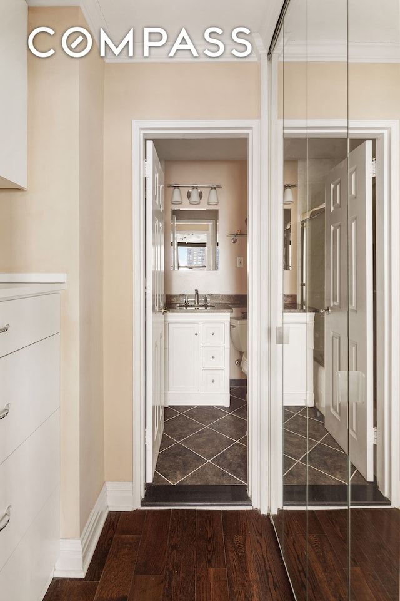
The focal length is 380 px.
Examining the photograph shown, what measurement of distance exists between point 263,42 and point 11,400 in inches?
82.9

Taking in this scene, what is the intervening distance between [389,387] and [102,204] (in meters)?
1.85

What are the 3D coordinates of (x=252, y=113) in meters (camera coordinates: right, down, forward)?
(0.30, -1.06, 2.16)

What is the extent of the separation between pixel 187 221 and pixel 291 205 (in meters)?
2.95

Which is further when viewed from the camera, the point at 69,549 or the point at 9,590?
the point at 69,549

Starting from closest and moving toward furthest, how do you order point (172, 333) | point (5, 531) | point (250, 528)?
point (5, 531) < point (250, 528) < point (172, 333)

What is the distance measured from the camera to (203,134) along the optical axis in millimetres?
2225

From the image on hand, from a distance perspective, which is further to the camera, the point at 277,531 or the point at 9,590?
the point at 277,531

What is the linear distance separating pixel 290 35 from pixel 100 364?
5.96ft

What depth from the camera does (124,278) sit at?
2.19m

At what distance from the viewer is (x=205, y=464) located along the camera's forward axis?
2.68 m

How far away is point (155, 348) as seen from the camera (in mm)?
2459

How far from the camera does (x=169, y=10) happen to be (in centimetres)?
189

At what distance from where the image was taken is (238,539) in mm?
1918

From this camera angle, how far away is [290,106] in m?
1.65

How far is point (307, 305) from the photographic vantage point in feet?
4.63

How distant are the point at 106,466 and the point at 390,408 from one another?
6.17ft

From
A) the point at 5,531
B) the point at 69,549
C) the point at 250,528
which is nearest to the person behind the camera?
the point at 5,531

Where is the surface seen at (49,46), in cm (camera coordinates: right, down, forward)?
(-67, -113, 171)

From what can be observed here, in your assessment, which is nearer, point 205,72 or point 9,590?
point 9,590

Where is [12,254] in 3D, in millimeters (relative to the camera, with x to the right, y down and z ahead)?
(-849, -208, 1733)

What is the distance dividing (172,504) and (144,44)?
102 inches

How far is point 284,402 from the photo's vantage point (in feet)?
5.80
